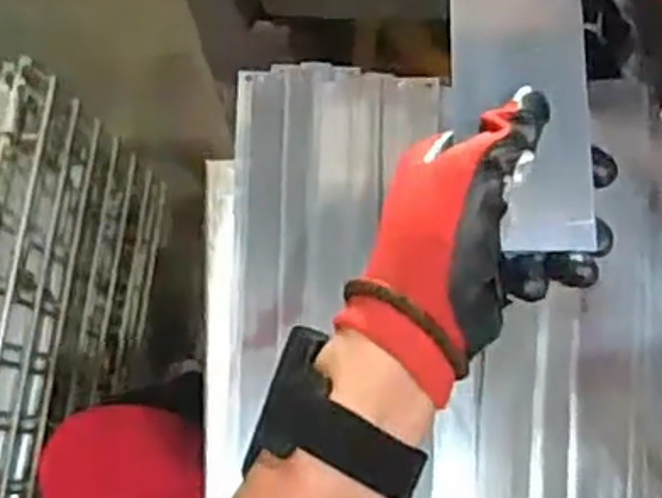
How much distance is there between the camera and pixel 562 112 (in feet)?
1.424

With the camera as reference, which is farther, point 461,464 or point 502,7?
point 461,464

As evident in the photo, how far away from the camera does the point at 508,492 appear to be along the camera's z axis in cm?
58.8

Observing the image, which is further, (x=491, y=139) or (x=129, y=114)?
(x=129, y=114)

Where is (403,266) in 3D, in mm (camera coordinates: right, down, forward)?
(29, 7, 391)

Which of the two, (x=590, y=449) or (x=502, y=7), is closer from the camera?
(x=502, y=7)

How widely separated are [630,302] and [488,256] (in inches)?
8.93

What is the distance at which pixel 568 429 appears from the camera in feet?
1.900

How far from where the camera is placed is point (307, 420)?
40.2 cm

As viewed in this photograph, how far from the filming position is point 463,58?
44.6 centimetres

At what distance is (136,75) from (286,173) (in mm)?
715

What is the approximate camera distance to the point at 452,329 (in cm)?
38.7

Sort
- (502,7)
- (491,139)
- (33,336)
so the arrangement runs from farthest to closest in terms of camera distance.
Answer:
(33,336) → (502,7) → (491,139)

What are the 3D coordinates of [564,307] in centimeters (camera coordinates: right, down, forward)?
(14.3, 3.5, 59.2)

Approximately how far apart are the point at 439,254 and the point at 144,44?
3.231 feet

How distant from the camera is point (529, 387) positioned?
59.5 centimetres

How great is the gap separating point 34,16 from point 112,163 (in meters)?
0.501

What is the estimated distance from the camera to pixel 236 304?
62.1 cm

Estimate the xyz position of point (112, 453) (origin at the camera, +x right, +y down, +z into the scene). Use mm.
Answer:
(-141, 131, 658)

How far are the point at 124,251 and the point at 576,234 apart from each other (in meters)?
0.655

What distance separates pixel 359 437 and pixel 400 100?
30.0 cm

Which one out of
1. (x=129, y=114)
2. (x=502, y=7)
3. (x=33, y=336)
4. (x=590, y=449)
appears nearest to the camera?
(x=502, y=7)

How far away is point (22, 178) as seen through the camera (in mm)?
794
